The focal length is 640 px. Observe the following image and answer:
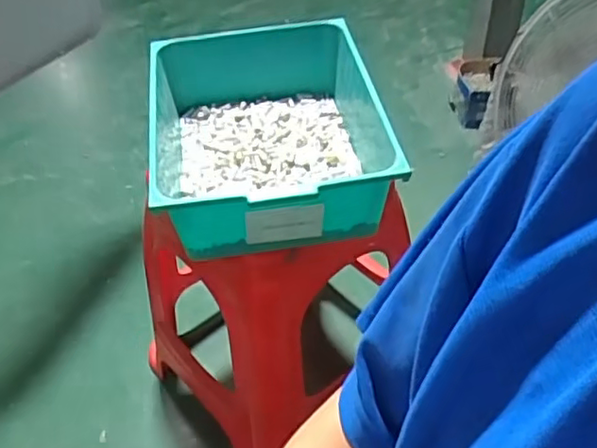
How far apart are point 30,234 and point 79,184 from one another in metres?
0.16

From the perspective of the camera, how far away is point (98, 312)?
1.29m

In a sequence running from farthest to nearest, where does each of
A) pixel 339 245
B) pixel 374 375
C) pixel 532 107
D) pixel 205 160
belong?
pixel 532 107, pixel 205 160, pixel 339 245, pixel 374 375

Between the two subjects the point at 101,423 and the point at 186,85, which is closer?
the point at 186,85

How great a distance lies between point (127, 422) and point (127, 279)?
0.33 m

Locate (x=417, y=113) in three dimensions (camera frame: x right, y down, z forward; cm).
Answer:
(33.0, -30.4, 179.1)

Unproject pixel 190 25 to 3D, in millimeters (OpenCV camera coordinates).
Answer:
(-342, -627, 2019)

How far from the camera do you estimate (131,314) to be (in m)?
1.30

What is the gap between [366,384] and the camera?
0.39 m

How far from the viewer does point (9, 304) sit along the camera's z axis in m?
1.24

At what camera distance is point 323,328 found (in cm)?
122.9

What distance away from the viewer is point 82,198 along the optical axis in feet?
4.93

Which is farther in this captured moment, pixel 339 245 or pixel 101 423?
pixel 101 423

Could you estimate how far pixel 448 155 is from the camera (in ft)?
5.07

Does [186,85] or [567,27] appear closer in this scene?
[186,85]

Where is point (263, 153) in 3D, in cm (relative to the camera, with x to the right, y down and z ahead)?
(-4.8, -9.4, 86.1)

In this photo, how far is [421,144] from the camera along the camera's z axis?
164.8 centimetres

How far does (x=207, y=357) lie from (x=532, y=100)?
88.2cm

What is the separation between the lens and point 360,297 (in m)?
1.21

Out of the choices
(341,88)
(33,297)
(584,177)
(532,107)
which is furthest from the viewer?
(532,107)

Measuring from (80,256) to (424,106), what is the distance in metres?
1.02

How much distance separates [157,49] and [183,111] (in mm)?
114

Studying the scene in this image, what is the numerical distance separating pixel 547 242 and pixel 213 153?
2.127 feet
